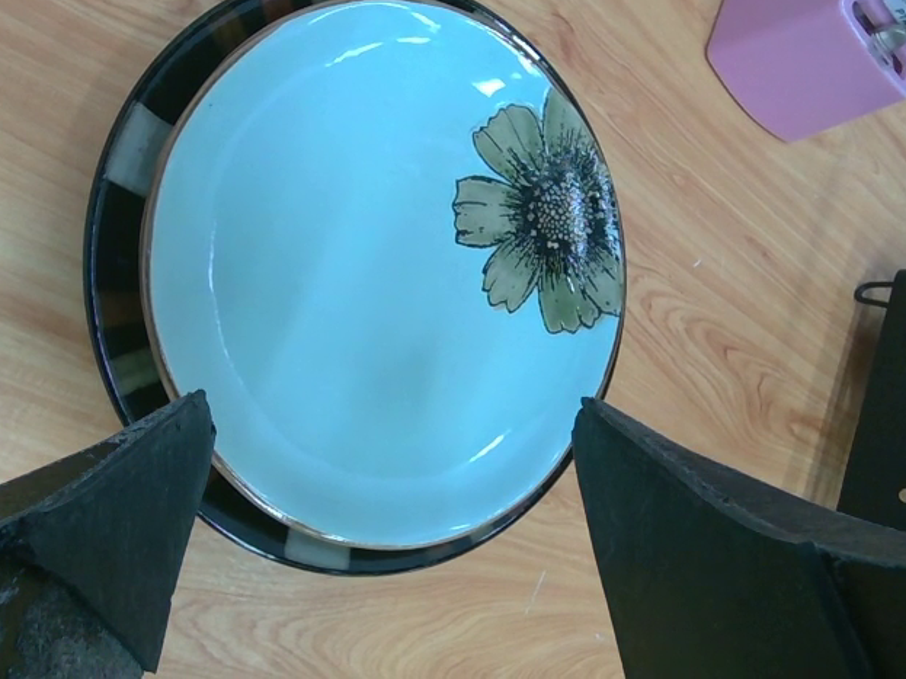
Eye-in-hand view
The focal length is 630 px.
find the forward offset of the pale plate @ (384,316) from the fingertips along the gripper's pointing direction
0.079 meters

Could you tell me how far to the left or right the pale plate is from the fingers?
0.004 meters left

